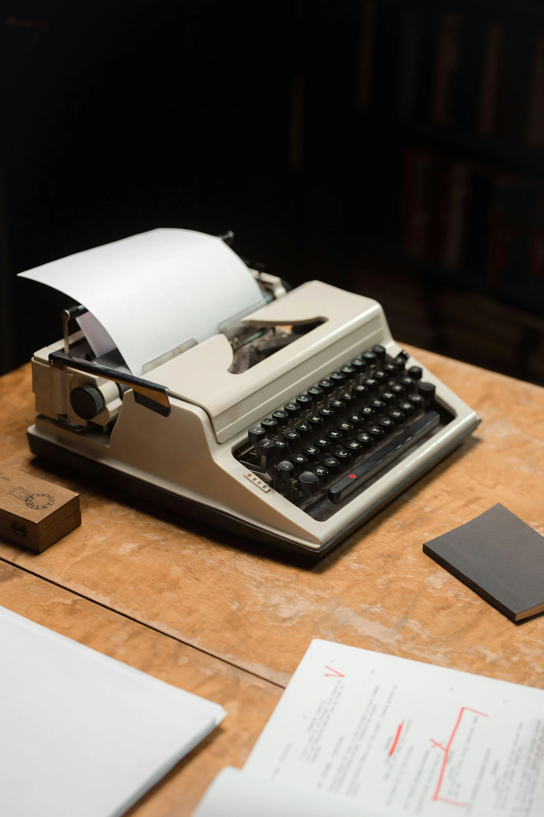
Guess how far the curled blank paper seen at (155, 289) is from the lens.
Options: 0.471 m | 0.986 m
0.986 m
Give the depth of the space bar relative to the camera.
Options: 0.969 m | 0.584 m
0.969 m
I'm wondering how far the typewriter keyboard seen at (343, 430) is from the curled blank paper seen at (155, 289).
Options: 0.092 m | 0.196 m
0.196 m
